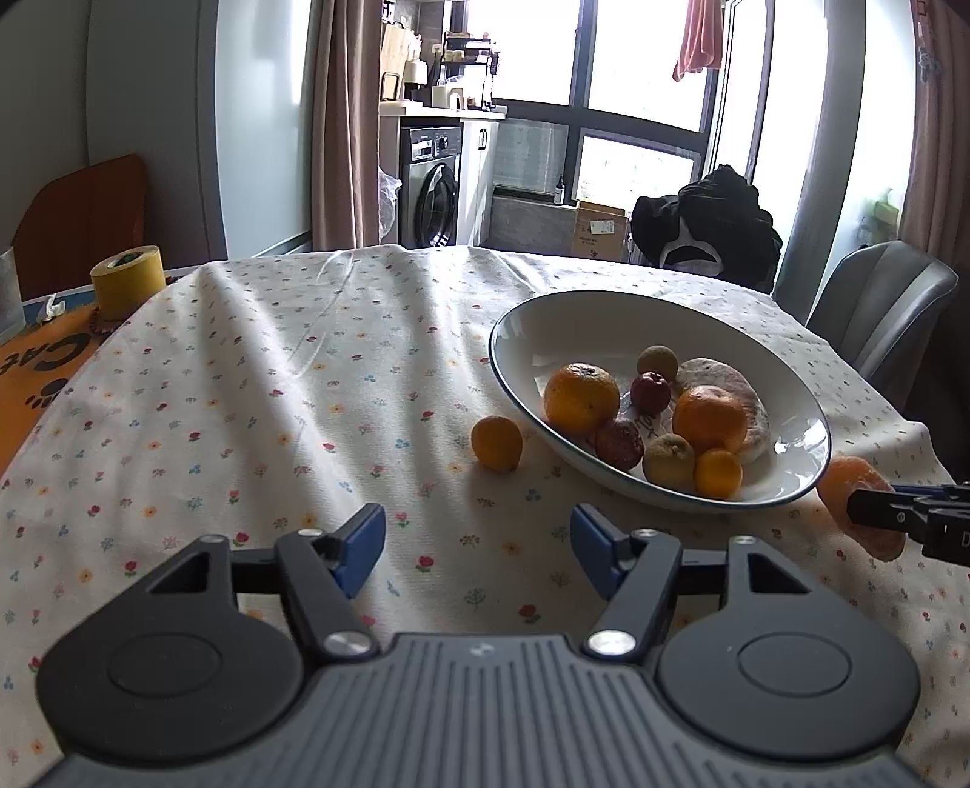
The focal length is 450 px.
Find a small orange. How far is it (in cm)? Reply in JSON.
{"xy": [581, 397], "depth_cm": 21.6}
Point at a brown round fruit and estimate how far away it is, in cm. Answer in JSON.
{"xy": [648, 390], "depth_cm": 24.9}
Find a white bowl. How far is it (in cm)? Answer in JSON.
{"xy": [604, 329], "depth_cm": 30.7}
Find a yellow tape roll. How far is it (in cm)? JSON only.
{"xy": [129, 277], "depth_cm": 31.9}
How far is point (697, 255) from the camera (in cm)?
109.0
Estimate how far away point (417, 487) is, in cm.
20.6
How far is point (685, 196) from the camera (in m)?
1.079
